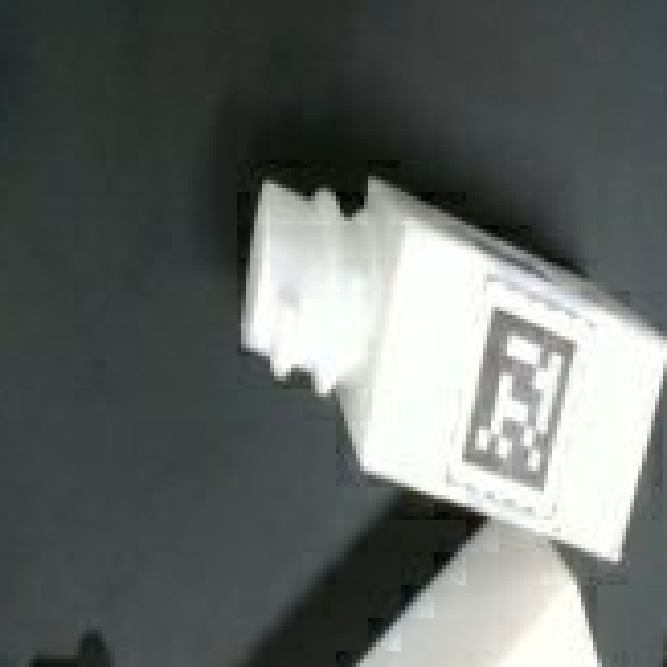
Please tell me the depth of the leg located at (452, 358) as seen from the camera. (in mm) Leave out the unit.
130
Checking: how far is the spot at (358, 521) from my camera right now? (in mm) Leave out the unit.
164
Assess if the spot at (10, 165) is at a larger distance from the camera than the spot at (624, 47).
No.
